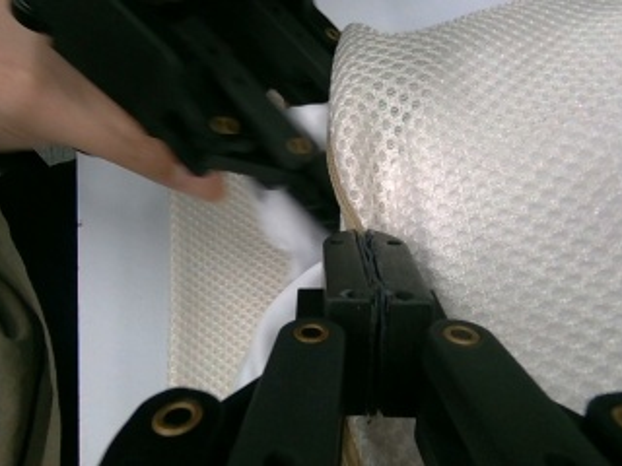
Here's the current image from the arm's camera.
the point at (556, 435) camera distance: 0.05 m
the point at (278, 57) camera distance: 0.15 m
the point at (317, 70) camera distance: 0.15 m
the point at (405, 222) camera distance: 0.13 m
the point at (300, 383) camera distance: 0.06 m
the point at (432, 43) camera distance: 0.16 m
